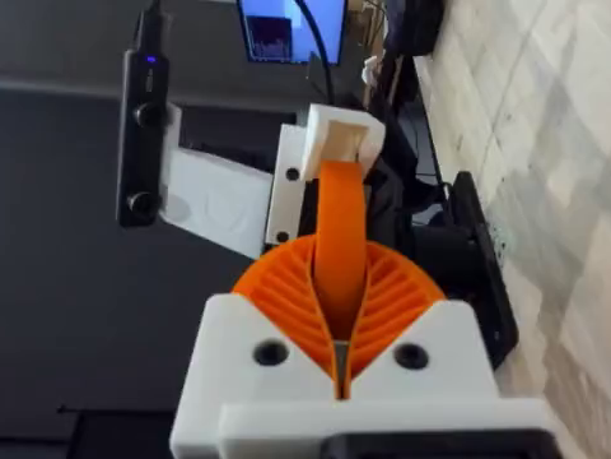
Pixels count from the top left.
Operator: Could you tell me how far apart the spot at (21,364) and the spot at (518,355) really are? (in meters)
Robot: About 2.648 m.
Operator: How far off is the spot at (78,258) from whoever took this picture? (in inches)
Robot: About 108.8 in.
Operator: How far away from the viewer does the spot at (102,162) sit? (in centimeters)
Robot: About 318.4 cm.
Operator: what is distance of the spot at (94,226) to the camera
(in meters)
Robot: About 2.897 m.
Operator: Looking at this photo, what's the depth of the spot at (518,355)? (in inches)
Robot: About 14.0 in.
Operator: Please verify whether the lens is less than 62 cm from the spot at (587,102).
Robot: Yes.
